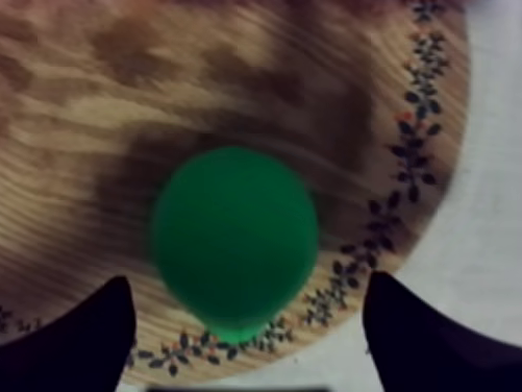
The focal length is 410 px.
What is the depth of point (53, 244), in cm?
17.2
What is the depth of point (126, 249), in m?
0.176
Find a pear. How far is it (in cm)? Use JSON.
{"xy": [232, 239], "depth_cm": 12.6}
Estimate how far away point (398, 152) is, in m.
0.167
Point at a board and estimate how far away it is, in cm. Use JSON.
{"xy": [40, 125], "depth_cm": 15.3}
